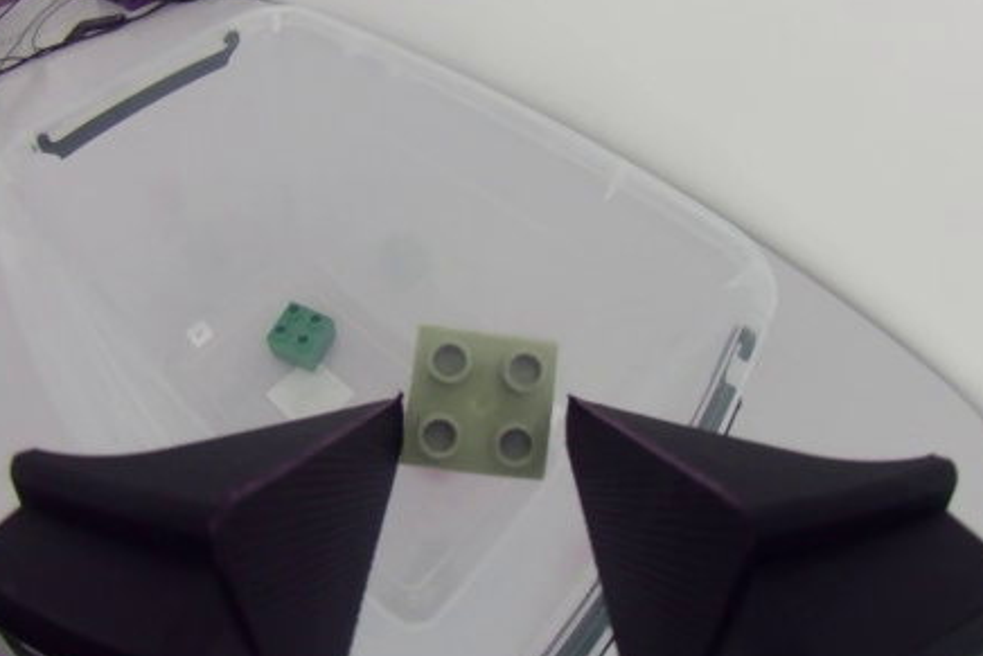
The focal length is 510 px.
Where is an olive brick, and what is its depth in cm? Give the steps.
Pixel: (483, 404)
Edge pixels: (409, 393), (548, 411)
Span in pixels = sqrt((548 - 409)**2 + (411 - 393)**2) = 140 px
Real span ~ 3.5 cm
Distance from the camera = focal length * real span / span in pixels = 510 * 3.5 / 140 = 12.8 cm
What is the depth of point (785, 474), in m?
0.061
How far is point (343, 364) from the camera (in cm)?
30.6
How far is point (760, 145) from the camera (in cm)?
39.2
